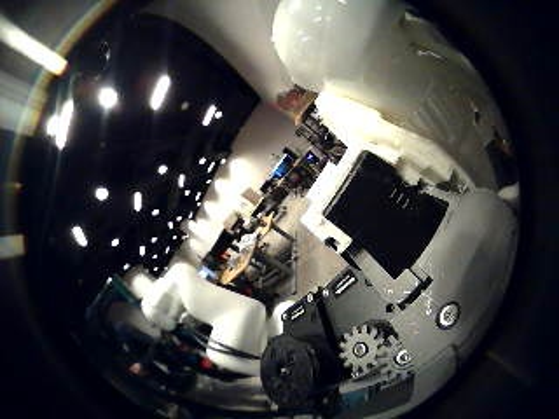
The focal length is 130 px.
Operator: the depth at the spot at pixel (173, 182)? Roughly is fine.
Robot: 407 cm
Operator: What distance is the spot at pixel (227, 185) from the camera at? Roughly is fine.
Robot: 651 cm
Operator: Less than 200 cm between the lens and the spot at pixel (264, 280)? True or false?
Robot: false
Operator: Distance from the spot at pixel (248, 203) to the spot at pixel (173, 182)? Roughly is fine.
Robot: 338 cm
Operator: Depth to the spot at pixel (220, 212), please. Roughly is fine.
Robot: 687 cm
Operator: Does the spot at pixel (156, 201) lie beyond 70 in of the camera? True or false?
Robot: true
